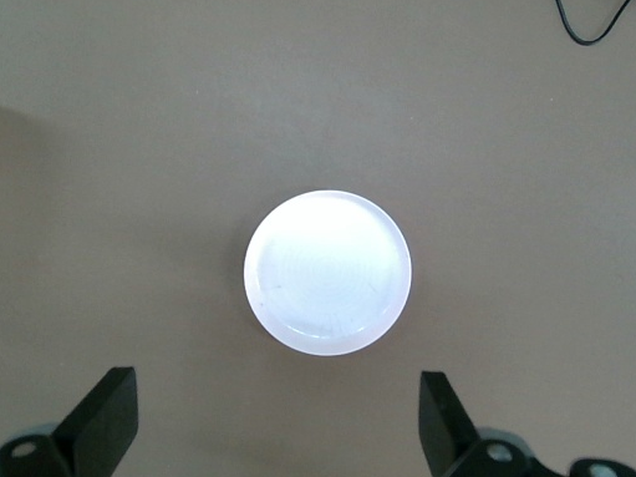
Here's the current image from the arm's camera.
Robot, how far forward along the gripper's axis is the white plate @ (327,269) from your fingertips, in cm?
I'd say 37.8 centimetres.
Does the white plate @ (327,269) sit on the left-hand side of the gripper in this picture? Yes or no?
No.
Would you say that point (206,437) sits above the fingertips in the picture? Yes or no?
No.
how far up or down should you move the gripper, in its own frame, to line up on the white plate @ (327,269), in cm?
Shift 5.5 centimetres down.
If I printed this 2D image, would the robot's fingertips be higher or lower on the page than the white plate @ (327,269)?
The robot's fingertips are lower in the 2D image.
